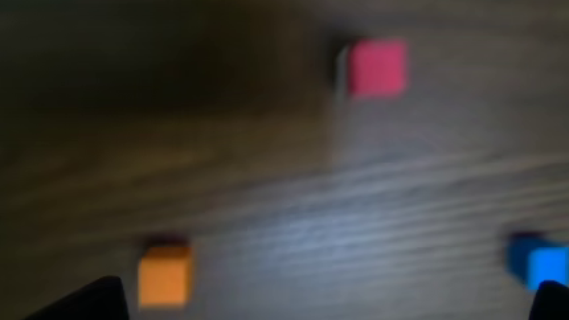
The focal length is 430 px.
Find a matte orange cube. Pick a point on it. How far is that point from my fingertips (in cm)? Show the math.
Where the fingertips would meet: at (325, 306), depth ≈ 9.7 cm
Matte orange cube: at (166, 266), depth ≈ 24.8 cm
Forward = object depth − fingertip depth = 24.8 − 9.7 = 15.1 cm
Right of the fingertips ≈ -9.2 cm
Down from the fingertips ≈ 3.3 cm
Distance = √(forward² + right² + down²) = √(15.1² + (-9.2)² + 3.3²) = 18.0 cm
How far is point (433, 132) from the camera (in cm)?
28.6
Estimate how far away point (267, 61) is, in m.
0.27
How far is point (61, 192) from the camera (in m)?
0.26
